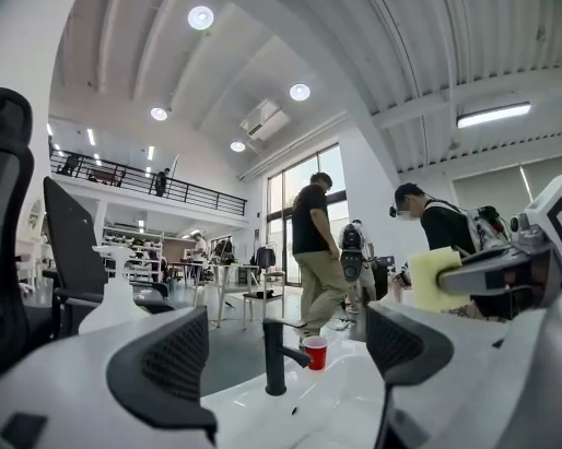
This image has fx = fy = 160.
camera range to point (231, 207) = 6.85 metres.
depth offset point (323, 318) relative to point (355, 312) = -1.02 metres.
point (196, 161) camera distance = 5.88 metres.
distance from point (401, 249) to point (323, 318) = 2.84 metres.
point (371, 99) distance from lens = 1.60 metres.
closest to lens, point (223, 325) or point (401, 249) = Point (223, 325).
